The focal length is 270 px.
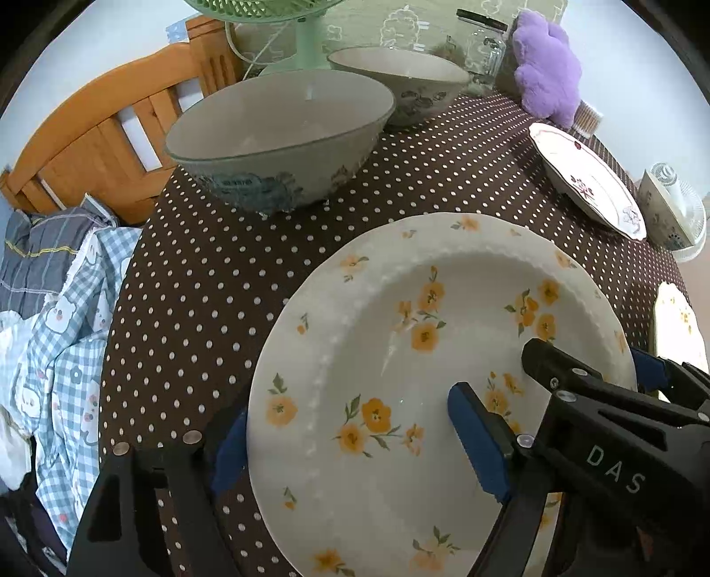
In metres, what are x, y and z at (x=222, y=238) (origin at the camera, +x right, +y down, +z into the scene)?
(-0.086, -0.045, 0.154)

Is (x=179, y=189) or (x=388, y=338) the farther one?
(x=179, y=189)

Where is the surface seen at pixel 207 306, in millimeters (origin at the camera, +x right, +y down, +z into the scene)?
(-84, -2, 136)

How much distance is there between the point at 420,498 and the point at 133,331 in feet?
0.60

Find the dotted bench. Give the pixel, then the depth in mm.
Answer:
[199,275], 143 mm

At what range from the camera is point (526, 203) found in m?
0.18

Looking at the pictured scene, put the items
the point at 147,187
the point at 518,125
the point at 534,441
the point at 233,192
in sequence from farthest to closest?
the point at 147,187, the point at 518,125, the point at 233,192, the point at 534,441

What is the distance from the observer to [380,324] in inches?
4.46

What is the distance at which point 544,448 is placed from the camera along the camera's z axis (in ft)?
0.20

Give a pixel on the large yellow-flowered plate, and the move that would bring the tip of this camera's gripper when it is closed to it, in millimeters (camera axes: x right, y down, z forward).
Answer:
(425,355), offset (32, -13, -7)

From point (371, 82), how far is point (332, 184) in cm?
7.9

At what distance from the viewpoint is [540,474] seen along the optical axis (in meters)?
0.05

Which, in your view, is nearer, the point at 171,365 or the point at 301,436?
the point at 301,436

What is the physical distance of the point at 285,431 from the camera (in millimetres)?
86

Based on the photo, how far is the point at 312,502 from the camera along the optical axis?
79 millimetres

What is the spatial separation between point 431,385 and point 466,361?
0.02m

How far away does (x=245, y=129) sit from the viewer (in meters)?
0.14

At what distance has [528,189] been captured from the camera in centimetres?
19.4

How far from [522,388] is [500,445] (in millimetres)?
66
